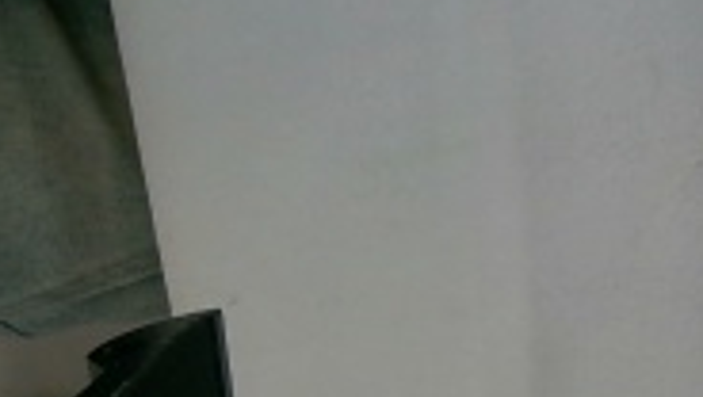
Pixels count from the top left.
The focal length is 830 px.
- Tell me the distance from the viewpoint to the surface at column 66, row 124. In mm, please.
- ~361 millimetres
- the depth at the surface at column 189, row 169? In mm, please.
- ~269 millimetres
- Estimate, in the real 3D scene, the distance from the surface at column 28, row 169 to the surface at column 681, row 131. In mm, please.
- ~251 millimetres
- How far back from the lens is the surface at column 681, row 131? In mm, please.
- ~244 millimetres
